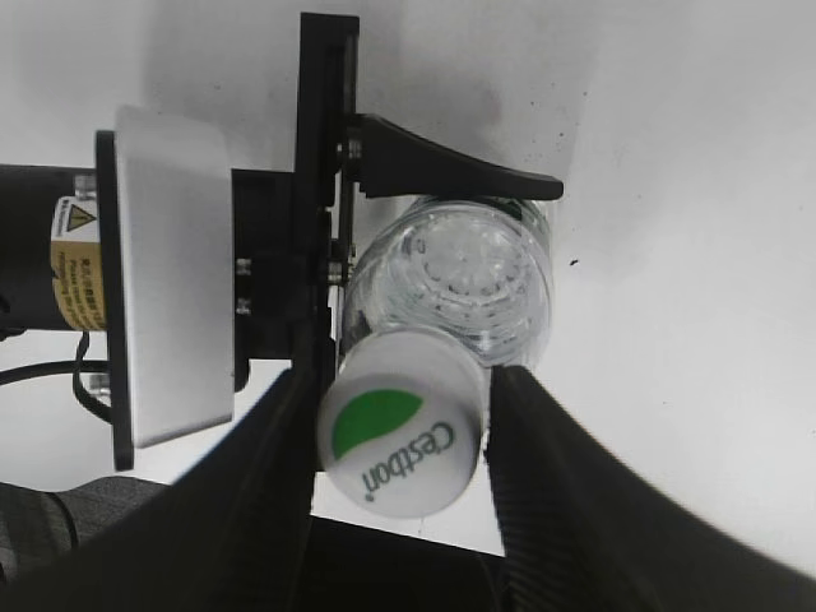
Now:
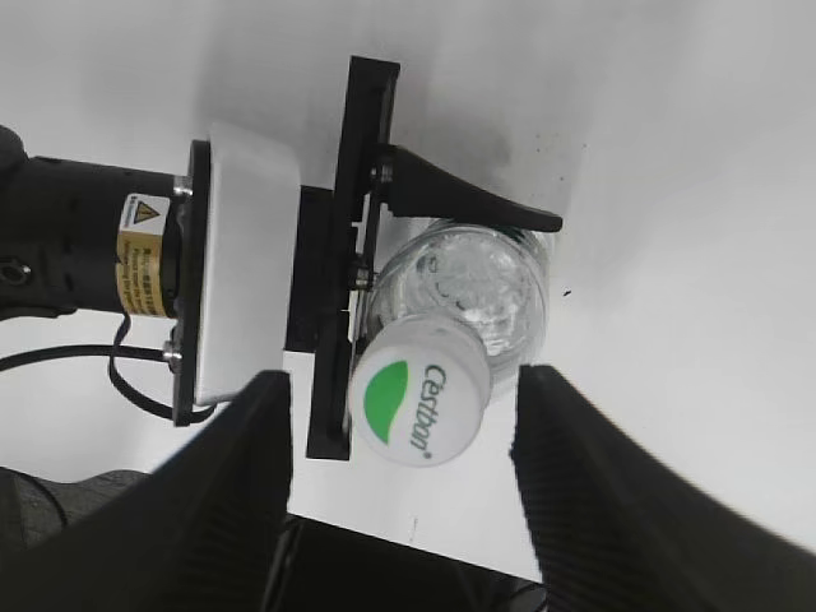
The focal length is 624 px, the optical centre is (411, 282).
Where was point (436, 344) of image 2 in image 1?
[409, 368]
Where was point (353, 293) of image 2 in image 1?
[332, 287]
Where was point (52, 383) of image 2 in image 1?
[35, 396]
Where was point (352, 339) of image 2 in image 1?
[335, 337]
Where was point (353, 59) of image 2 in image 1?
[303, 16]
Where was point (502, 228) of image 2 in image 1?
[496, 202]
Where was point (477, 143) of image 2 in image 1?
[462, 101]
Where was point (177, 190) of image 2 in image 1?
[82, 196]
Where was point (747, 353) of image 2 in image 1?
[782, 314]
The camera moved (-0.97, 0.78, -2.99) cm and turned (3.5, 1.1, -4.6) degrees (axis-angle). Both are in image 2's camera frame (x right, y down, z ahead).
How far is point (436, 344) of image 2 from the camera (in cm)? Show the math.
Match in image 1: (409, 368)
Lens distortion: small
With the camera's turn undone = (409, 368) rotated by (-3.5, -1.1, 4.6) degrees = (388, 406)
Shift in y = 406 - 344 = 62 px
Pixels from centre = 406 - 282 = 124 px
Depth = (focal length × move down - pixels from centre × move ahead) / shift = (624 × 0.78 - 124 × (-2.99)) / 62 = (486.72 - (-370.76)) / 62 = 857.48 / 62 = 13.8 cm
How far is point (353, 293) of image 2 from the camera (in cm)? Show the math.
Match in image 1: (332, 287)
Lens distortion: small
With the camera's turn undone = (332, 287) rotated by (-3.5, -1.1, 4.6) degrees = (318, 318)
Shift in x = 318 - 353 = -35 px
Pixels from centre = 318 - 411 = -93 px
Depth = (focal length × move right - pixels from centre × move ahead) / shift = (624 × (-0.97) - (-93) × (-2.99)) / (-35) = (-605.28 - 278.07) / (-35) = -883.35 / (-35) = 25.2 cm
